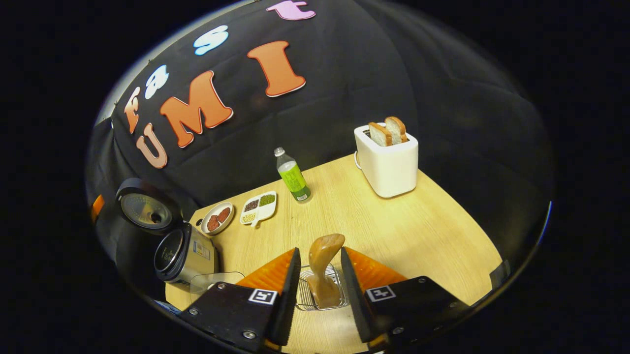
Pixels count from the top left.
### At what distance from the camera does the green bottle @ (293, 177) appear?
approx. 435 millimetres

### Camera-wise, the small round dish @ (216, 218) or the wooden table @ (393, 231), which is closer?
the wooden table

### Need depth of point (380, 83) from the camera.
approx. 504 millimetres

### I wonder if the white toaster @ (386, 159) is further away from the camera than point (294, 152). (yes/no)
no

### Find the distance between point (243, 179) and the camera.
approx. 710 millimetres

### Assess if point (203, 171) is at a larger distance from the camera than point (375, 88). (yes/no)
yes

